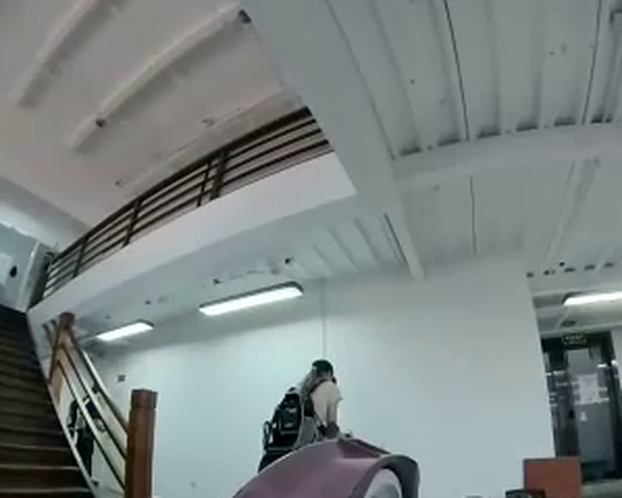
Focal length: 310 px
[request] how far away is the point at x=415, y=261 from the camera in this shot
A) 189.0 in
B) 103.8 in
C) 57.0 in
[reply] B) 103.8 in
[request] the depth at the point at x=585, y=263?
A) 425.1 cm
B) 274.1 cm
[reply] B) 274.1 cm
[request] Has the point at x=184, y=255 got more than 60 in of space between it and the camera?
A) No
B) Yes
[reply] B) Yes
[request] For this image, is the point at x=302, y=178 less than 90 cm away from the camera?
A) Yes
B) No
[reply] B) No
